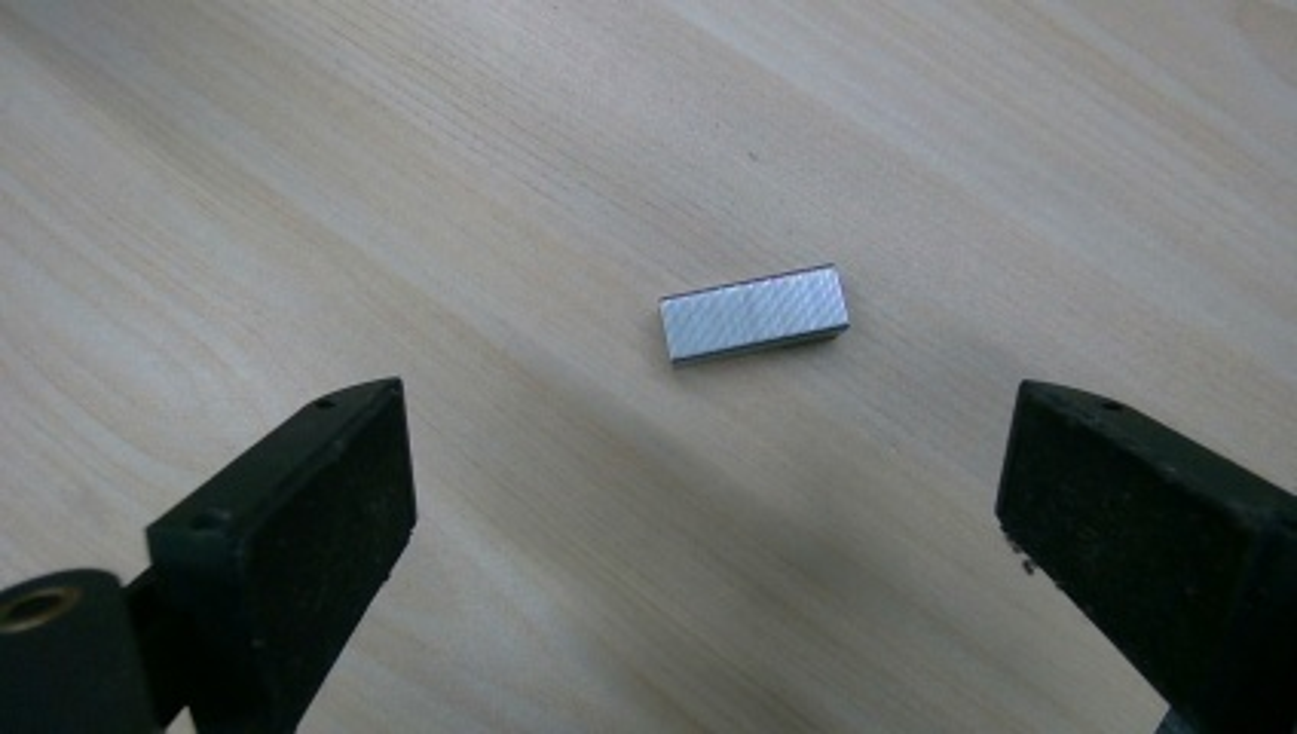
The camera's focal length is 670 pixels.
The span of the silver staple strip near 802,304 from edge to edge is 12 millimeters.
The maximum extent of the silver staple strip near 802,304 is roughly 33 millimeters.
